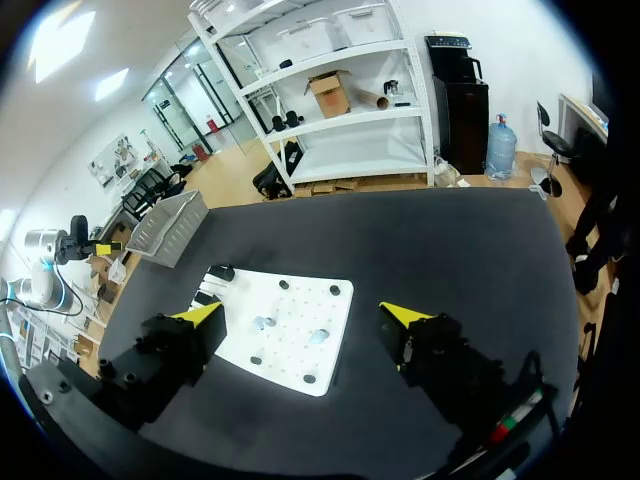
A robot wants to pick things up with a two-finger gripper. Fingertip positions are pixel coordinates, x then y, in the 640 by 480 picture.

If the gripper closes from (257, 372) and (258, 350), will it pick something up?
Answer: Yes

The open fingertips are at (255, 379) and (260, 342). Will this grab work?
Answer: Yes

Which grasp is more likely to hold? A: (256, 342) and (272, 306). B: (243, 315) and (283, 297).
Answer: A

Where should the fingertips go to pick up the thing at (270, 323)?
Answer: [[260, 315], [270, 333]]

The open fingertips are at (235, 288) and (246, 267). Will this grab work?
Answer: No

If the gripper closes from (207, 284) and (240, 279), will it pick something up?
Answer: No

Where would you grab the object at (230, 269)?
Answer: [[220, 284], [230, 263]]

